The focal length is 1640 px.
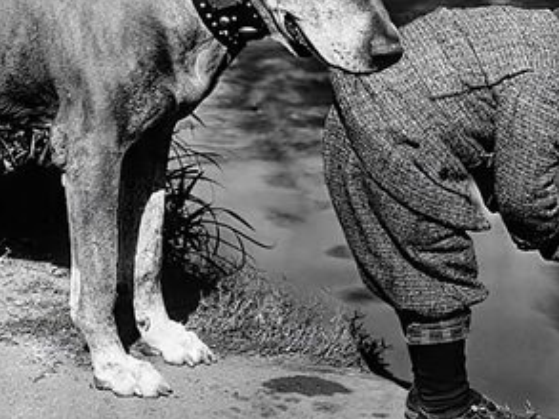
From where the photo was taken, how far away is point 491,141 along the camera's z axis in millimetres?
5377

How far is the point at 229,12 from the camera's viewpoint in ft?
17.4

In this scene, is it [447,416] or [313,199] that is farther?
[313,199]

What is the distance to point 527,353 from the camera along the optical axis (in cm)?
763

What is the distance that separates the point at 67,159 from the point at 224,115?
194 inches

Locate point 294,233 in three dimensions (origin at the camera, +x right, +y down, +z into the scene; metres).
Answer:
(0.08, 0.13, 8.81)

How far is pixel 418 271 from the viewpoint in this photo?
5486mm

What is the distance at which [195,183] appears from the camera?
330 inches

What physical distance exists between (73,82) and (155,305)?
1019 millimetres

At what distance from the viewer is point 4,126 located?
26.1ft

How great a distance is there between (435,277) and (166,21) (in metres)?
1.23

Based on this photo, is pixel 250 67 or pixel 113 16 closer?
pixel 113 16

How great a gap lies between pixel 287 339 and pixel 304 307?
2.61ft

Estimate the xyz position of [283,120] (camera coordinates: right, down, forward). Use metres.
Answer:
(0.02, -0.57, 10.48)

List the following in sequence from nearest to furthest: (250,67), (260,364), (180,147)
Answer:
(260,364)
(180,147)
(250,67)

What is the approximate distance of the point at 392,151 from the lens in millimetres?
5338

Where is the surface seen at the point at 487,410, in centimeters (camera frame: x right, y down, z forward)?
(72, 70, 569)

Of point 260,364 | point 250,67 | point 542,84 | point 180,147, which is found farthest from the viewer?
point 250,67

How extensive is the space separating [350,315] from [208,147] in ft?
7.66

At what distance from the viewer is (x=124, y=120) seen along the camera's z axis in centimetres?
547

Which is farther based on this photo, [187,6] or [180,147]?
[180,147]

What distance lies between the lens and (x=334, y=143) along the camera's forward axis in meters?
5.63

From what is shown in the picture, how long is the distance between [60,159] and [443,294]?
4.52 feet
